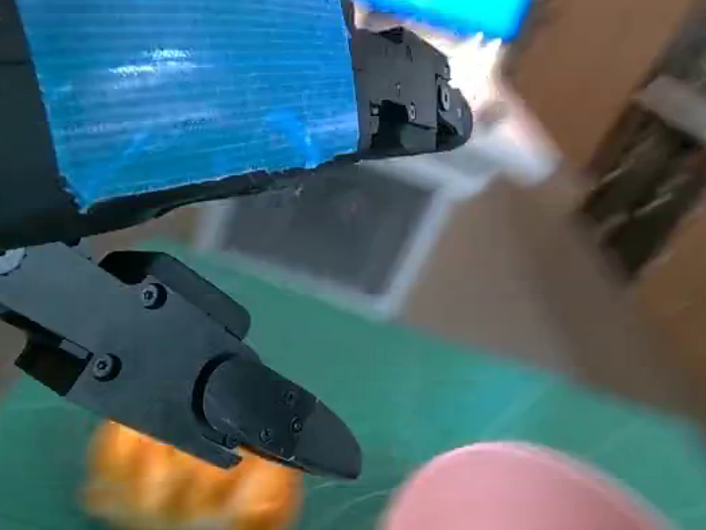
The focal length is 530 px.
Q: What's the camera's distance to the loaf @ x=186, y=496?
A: Around 26.0 centimetres
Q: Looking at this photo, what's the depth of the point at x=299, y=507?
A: Around 32.1 centimetres
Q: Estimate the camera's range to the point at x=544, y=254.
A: Around 248.4 centimetres
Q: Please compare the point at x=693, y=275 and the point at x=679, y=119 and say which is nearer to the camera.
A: The point at x=693, y=275
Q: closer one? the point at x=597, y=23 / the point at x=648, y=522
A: The point at x=648, y=522
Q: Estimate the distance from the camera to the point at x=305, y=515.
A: Around 31.8 centimetres
